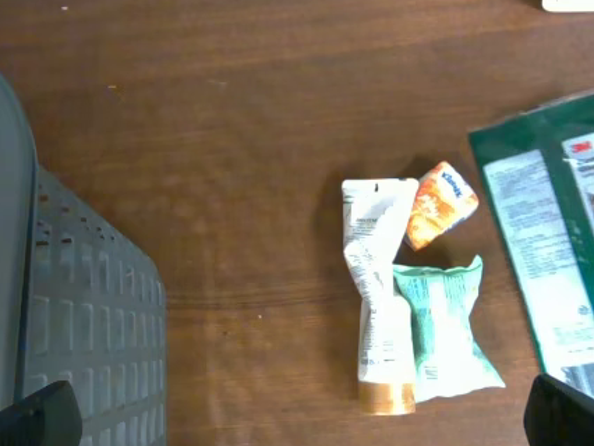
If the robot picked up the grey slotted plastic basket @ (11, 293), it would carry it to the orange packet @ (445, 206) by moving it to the right in the frame.
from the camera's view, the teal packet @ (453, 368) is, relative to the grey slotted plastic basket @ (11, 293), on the right.
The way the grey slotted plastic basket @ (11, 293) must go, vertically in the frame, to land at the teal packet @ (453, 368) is down.
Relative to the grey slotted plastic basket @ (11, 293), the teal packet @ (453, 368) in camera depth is farther.
